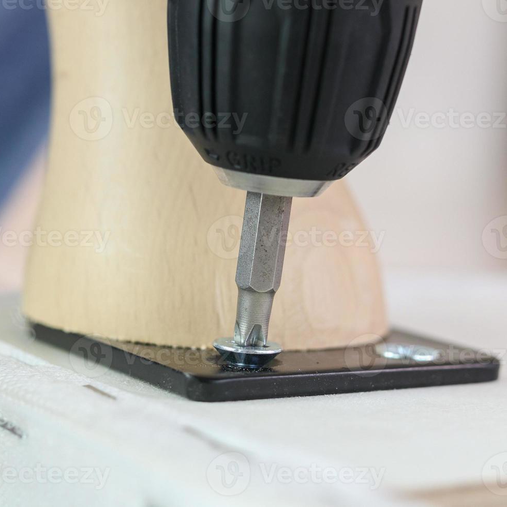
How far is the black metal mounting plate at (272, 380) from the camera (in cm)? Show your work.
Edges: (64, 350), (495, 356)
Physical size: about 6.5 cm
Size in the image = sqrt((495 - 64)^2 + (356 - 350)^2) = 431 px
Focal length: about 2230 px
Depth = focal length * physical size / size in the image = 2230 * 6.5 / 431 = 33.6 cm
